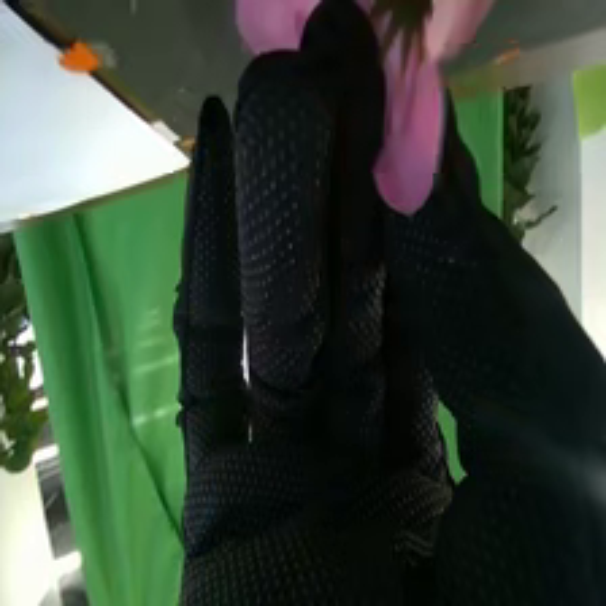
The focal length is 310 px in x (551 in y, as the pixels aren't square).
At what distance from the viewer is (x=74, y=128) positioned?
14.9 cm

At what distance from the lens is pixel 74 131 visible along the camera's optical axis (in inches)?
5.94

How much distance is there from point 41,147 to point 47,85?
0.207 feet

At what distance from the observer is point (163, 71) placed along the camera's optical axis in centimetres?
12.4

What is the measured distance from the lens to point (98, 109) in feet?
0.454

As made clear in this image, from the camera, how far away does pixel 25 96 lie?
0.379 ft

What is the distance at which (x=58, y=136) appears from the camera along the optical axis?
15.2 centimetres

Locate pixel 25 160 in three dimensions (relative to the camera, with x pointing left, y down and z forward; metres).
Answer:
(0.157, -0.044, 0.170)

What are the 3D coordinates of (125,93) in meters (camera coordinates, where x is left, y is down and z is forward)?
(0.079, -0.051, 0.132)

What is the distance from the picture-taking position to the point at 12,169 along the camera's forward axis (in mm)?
175

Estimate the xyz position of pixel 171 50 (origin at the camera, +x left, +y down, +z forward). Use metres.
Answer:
(0.050, -0.052, 0.112)

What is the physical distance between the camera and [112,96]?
131mm

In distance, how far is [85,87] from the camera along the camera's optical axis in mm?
120
